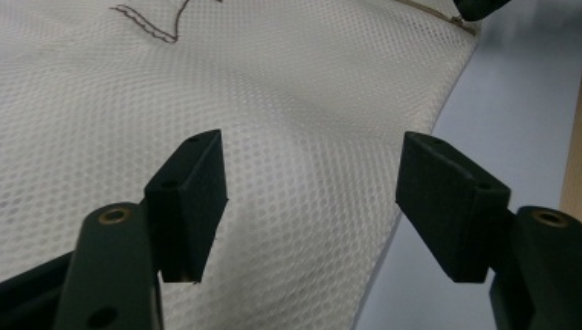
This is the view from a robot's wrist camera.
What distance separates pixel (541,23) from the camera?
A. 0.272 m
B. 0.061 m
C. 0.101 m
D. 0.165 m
A

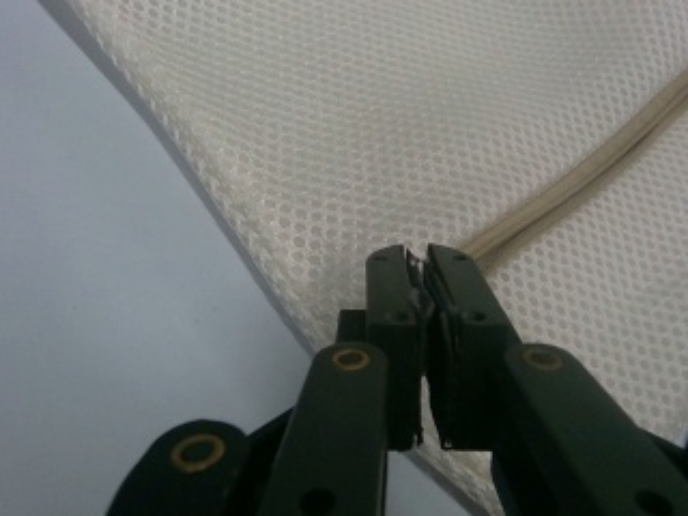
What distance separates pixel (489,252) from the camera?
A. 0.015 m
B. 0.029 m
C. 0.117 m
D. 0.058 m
C

